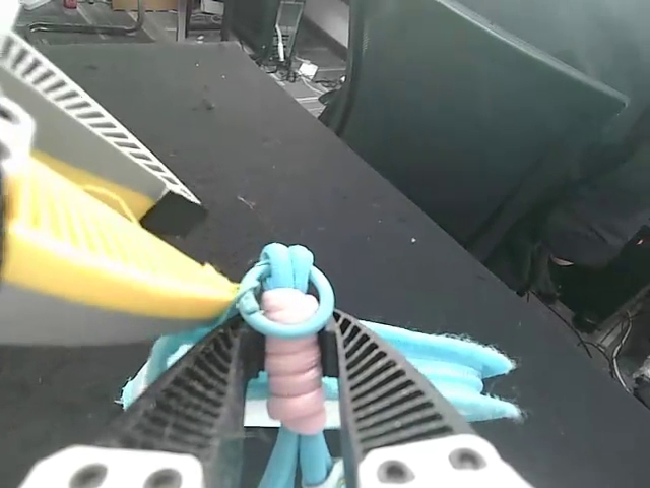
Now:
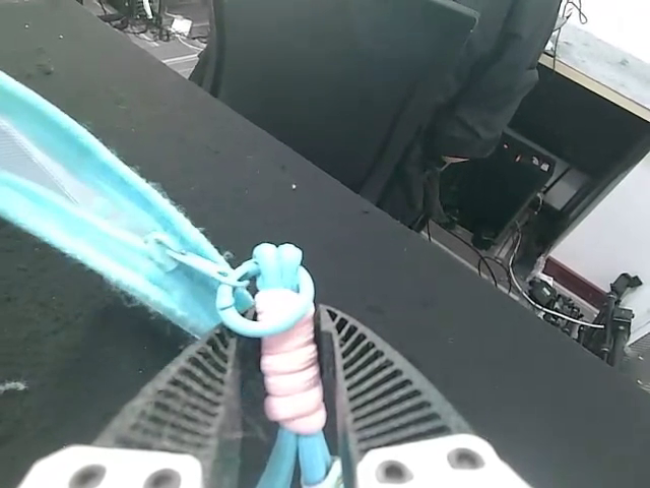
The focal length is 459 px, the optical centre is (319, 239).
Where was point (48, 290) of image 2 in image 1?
hidden
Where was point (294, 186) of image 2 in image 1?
[413, 240]
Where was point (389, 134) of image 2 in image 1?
[507, 200]
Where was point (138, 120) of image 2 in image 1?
[279, 159]
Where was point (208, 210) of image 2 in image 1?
[331, 251]
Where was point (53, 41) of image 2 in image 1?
[216, 79]
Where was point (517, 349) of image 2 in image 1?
[632, 454]
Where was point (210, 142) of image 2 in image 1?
[339, 187]
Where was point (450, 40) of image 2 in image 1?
[589, 117]
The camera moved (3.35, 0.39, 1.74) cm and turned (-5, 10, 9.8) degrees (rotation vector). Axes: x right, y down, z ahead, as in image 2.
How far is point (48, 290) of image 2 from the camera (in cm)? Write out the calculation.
Same point in image 1: hidden, so can't triangulate
Estimated depth ~ 32.4 cm
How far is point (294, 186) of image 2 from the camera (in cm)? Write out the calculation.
Same point in image 1: (413, 240)
Lens distortion: small
Without the rotation = (413, 240) rotated by (5, -10, -9.8) degrees = (328, 191)
Disparity in x = 328 - 294 = 34 px
Pixels from centre = 328 - 319 = 9 px
Depth = (focal length * move right - pixels from centre * move ahead) / disparity = (459 * 3.35 - 9 * 1.74) / 34 = (1537.65 - 15.66) / 34 = 1521.99 / 34 = 44.8 cm
